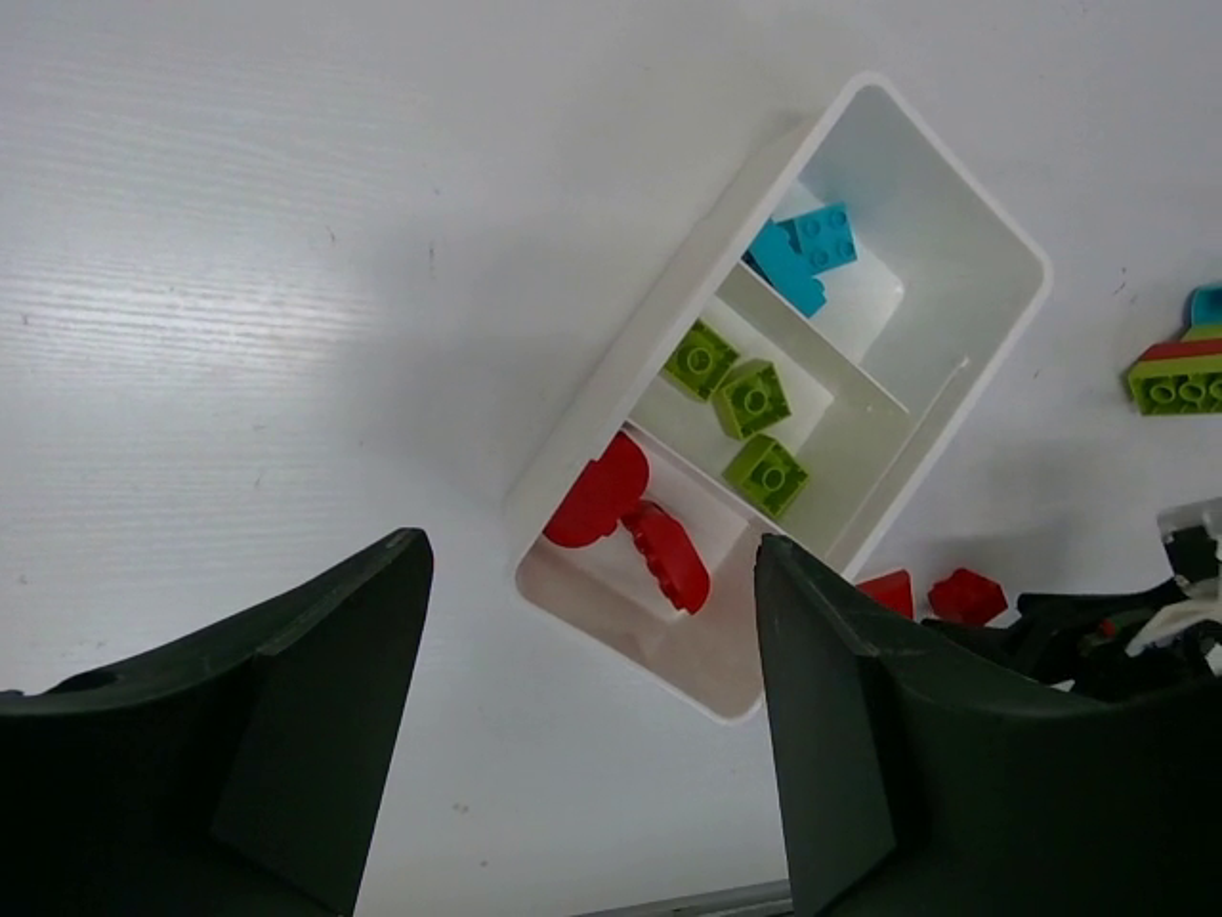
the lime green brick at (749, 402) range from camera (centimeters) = 40
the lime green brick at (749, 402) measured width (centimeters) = 4
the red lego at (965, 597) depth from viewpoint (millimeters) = 463
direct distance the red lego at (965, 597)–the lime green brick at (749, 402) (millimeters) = 195
